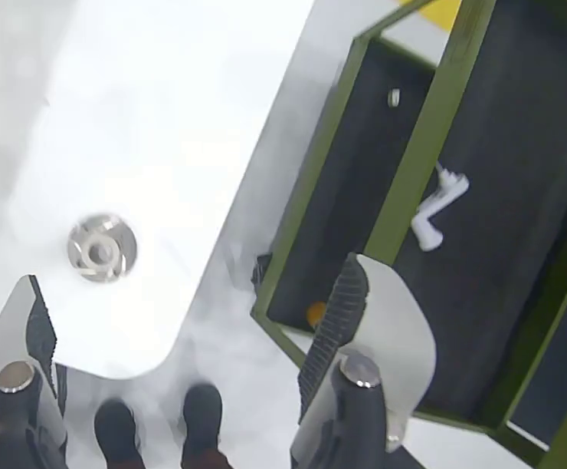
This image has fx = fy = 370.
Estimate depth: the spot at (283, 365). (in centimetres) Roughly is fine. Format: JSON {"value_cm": 107}
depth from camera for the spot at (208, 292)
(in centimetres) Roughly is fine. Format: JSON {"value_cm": 96}
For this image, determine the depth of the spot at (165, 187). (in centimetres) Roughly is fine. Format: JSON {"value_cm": 29}
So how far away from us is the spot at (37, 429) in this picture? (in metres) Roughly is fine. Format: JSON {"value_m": 0.06}
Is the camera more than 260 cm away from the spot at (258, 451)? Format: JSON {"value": false}
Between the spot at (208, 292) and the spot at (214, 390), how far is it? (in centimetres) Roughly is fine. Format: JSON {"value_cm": 29}
